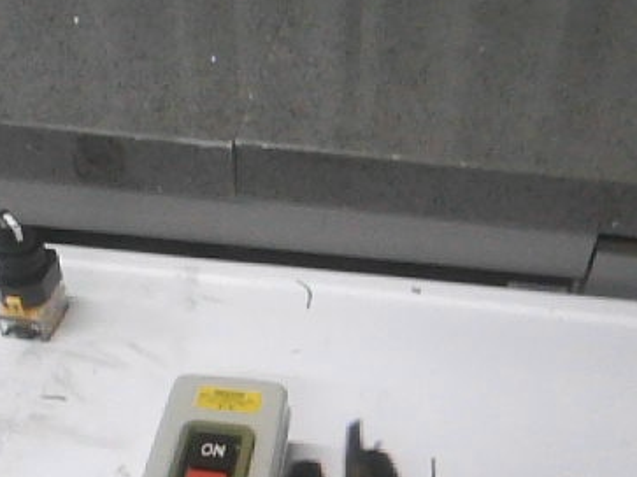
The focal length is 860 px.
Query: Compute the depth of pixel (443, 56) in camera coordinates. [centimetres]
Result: Somewhere near 61.0 cm.
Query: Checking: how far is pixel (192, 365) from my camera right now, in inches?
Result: Roughly 19.2 in.
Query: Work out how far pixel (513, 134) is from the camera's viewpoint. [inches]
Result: I'd say 20.7 in.
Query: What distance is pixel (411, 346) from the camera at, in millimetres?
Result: It's roughly 508 mm from the lens.
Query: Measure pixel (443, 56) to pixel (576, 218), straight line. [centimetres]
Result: Approximately 16.7 cm.
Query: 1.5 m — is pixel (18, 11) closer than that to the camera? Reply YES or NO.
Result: YES
